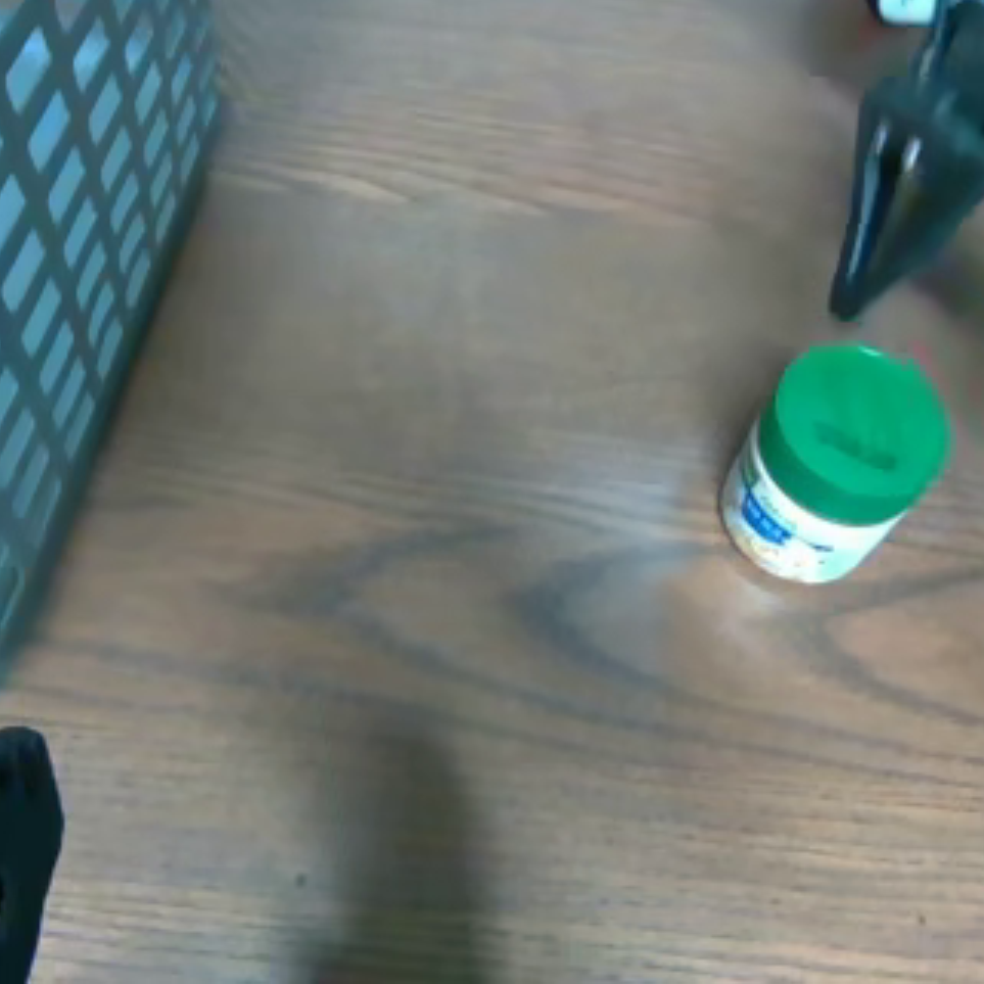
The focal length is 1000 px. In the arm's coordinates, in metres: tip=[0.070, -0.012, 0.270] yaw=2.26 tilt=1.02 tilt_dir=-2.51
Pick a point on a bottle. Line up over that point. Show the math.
Bottle: at (838, 464)
Going straight down, the gripper lands at: (445, 980)
Offset right in the image ~ 0.127 m
Offset up in the image ~ 0.154 m
Image right, in the arm's axes = (cos(yaw), sin(yaw)) = (cos(2.26), sin(2.26)) = (-0.636, 0.772)
Image up, in the arm's axes = (-sin(yaw), cos(yaw)) = (-0.772, -0.636)
Move = offset right * image right + offset up * image up = 0.127 * (-0.636, 0.772) + 0.154 * (-0.772, -0.636) = (-0.200, 0.000) m
New position = tip + move = (0.070, -0.012) + (-0.200, 0.000) = (-0.130, -0.012) m
Length of the move = sqrt((-0.200)**2 + 0.000**2) = 0.200 m
Lined up to begin with (within 0.02 m)? 0.200 >= 0.02, so no
